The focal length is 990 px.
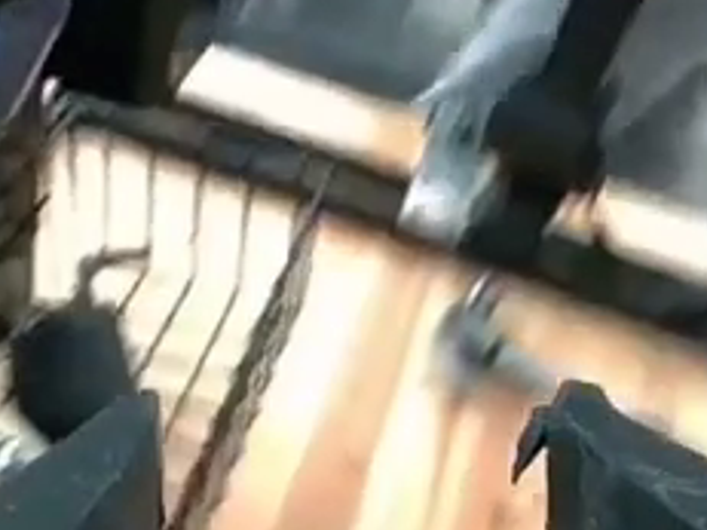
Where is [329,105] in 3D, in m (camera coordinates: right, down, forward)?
(-0.024, -0.143, 0.895)

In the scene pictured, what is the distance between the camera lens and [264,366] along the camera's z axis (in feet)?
2.11

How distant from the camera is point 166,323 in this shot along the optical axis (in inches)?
25.58

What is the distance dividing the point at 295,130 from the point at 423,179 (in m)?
0.12

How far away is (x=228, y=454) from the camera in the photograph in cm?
58.7

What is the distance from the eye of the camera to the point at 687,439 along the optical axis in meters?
0.70

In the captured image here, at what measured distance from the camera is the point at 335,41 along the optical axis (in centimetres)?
258.1

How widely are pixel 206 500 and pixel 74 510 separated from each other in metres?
0.50

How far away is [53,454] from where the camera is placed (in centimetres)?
8.5

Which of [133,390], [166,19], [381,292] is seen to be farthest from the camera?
[381,292]

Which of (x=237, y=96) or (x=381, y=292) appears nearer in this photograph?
(x=381, y=292)

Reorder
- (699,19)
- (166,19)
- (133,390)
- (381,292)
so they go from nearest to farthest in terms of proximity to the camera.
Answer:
(166,19), (133,390), (699,19), (381,292)

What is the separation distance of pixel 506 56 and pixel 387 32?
201.6 centimetres

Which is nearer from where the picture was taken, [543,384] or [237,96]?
[543,384]

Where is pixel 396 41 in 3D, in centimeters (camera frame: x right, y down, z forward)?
(10.7, -59.1, 265.1)

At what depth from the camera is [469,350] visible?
2.268 feet

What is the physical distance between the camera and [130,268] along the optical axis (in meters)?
0.69

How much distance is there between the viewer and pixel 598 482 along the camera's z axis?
89mm

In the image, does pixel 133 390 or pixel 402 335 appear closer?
pixel 133 390

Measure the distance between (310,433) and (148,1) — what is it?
12.52 inches

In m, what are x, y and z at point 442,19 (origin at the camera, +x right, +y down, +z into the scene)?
(0.239, -0.680, 2.793)

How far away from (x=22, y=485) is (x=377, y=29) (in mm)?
2691

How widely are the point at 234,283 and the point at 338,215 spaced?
0.416 feet
